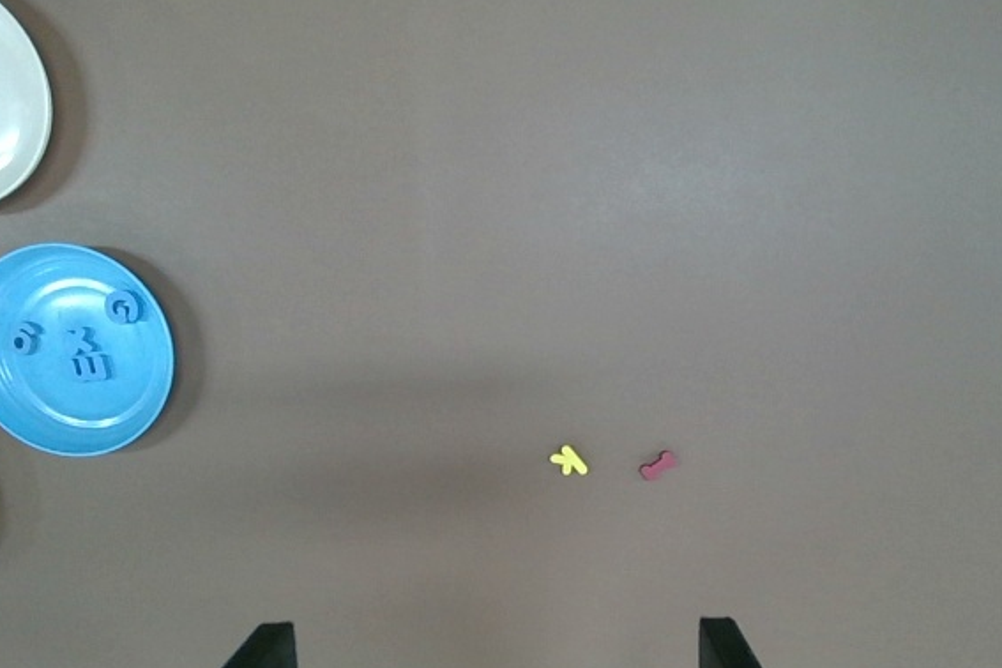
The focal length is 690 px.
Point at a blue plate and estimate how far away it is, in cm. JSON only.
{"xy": [62, 416], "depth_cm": 65.3}
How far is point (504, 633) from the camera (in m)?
0.694
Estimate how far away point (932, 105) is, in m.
0.594
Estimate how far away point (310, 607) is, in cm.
69.4
